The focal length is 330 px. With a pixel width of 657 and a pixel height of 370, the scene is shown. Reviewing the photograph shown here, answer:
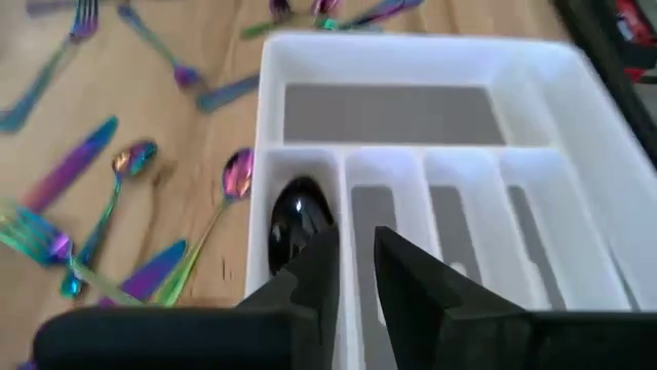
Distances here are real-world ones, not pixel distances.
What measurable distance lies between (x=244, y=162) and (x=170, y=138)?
75 mm

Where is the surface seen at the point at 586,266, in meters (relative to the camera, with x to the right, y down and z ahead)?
(0.197, 0.063, 0.250)

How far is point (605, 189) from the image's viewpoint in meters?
0.29

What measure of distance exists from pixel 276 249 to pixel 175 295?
0.08 metres

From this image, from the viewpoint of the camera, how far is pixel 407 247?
88 mm

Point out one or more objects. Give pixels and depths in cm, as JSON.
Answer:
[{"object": "spoon bowl", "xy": [299, 228], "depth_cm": 23.7}]

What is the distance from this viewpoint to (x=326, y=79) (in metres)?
0.34

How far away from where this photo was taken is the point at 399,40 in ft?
1.03

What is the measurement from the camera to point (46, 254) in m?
0.24

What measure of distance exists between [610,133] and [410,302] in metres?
0.33

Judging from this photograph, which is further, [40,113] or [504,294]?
[40,113]

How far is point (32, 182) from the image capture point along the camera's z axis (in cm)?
26.8

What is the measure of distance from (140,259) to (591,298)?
33.4 cm

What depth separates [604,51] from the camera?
0.38 metres

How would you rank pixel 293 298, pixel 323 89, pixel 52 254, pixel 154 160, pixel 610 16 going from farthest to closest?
pixel 610 16
pixel 323 89
pixel 154 160
pixel 52 254
pixel 293 298

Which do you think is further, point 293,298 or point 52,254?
point 52,254

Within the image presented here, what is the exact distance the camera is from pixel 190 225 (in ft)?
0.86

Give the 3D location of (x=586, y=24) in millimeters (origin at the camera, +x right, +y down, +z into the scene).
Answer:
(319, -195, 407)
